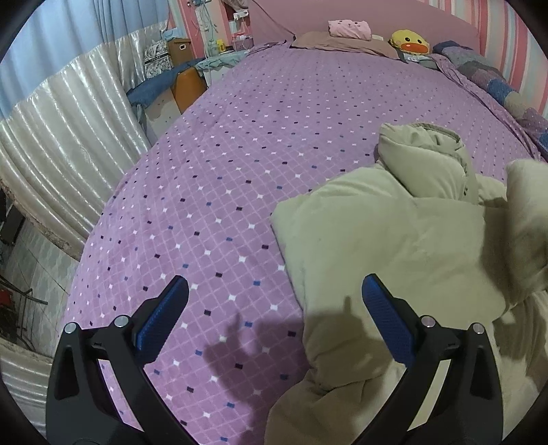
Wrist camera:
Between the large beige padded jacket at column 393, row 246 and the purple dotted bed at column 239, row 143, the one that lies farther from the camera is the purple dotted bed.
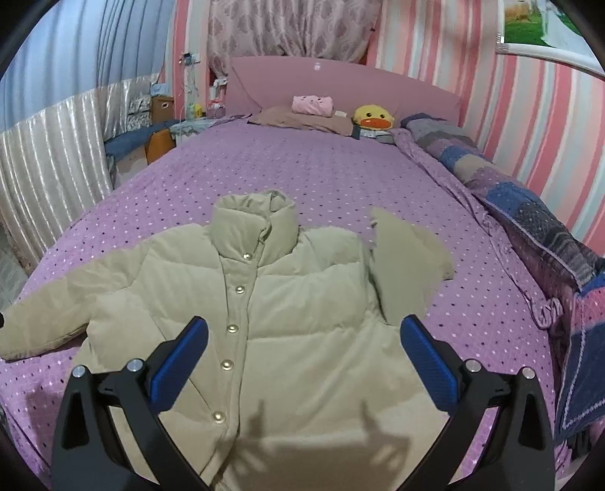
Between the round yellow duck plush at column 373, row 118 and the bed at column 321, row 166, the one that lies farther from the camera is the round yellow duck plush.
